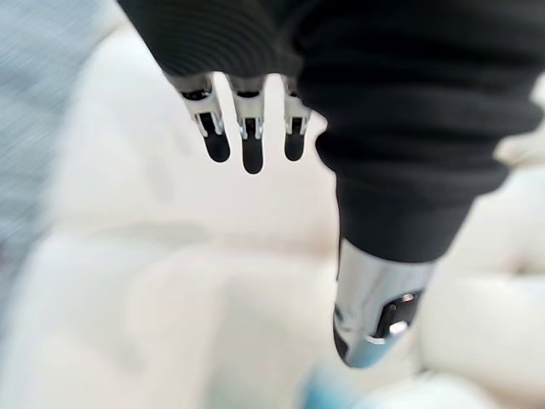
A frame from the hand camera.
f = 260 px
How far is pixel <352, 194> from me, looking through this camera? ~63 mm
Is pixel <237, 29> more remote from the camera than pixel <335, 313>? No
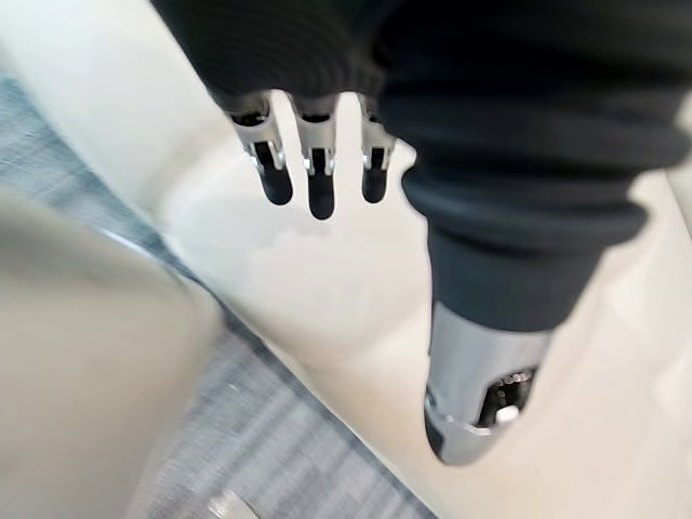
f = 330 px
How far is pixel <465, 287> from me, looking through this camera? ~65 mm
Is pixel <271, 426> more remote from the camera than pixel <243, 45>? Yes
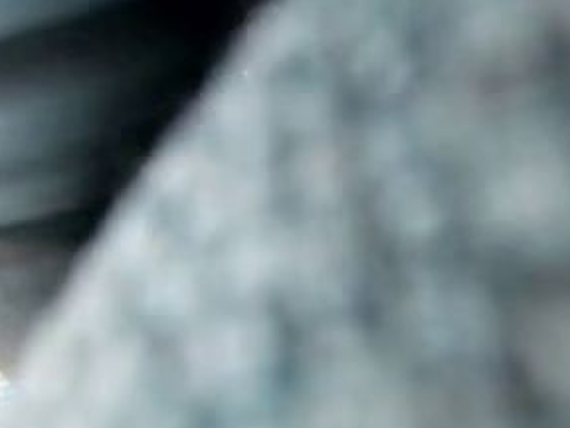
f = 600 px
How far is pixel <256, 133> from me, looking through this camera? ~104 mm
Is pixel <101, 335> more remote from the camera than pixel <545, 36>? No
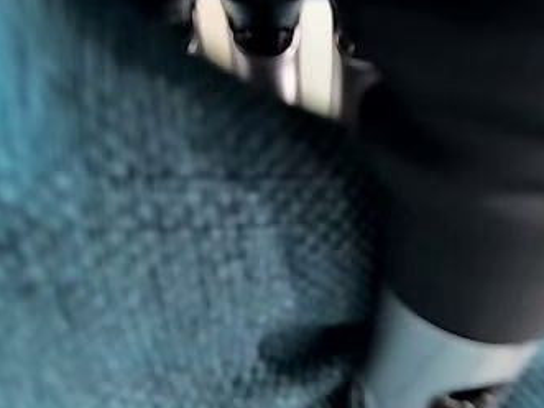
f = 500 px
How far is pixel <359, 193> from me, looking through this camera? ~72 mm
